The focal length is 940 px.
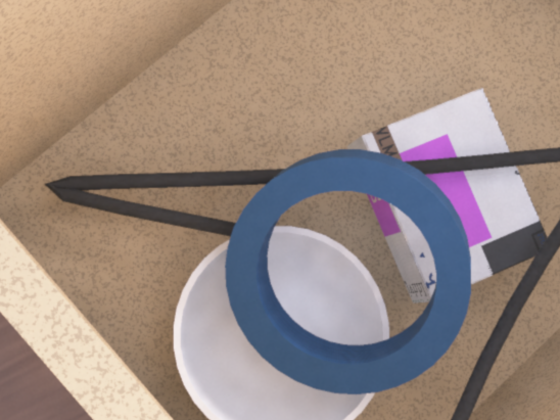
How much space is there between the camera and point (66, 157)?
44.4cm

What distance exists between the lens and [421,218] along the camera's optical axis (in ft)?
1.266

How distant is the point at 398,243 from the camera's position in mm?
454

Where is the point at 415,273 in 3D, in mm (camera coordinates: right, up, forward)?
(64, -30, 448)

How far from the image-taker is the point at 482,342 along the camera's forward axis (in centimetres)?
47.2

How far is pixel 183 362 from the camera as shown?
41.5 centimetres

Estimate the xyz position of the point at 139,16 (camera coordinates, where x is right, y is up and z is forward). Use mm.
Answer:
(-54, 74, 359)

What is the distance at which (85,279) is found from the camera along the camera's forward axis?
43.9 cm

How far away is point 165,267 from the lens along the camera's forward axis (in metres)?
0.447

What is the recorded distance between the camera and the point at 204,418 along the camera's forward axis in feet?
1.448

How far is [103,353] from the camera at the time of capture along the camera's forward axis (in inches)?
8.86

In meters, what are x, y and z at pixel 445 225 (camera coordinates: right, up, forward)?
(0.067, -0.006, 0.385)
